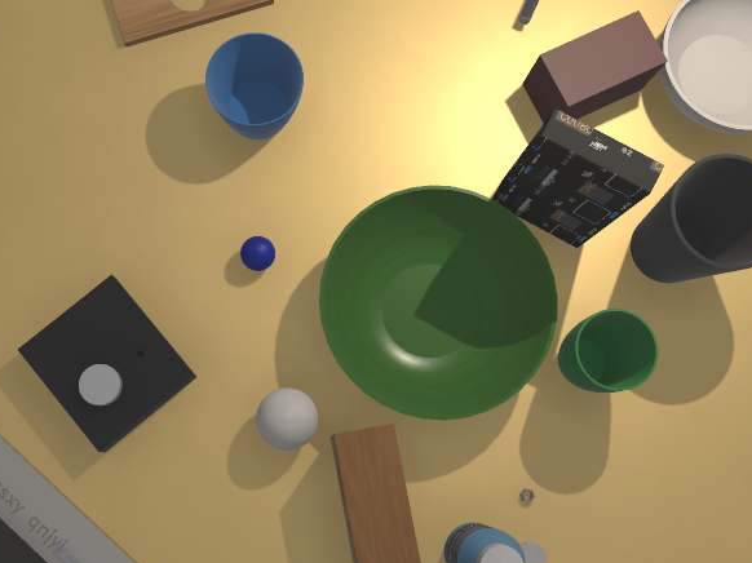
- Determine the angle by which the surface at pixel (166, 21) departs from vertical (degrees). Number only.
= 90
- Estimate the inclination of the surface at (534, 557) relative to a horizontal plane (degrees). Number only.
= 0
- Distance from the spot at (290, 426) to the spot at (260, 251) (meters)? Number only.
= 0.143
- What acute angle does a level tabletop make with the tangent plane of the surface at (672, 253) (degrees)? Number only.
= 83
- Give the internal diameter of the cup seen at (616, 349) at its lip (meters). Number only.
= 0.057
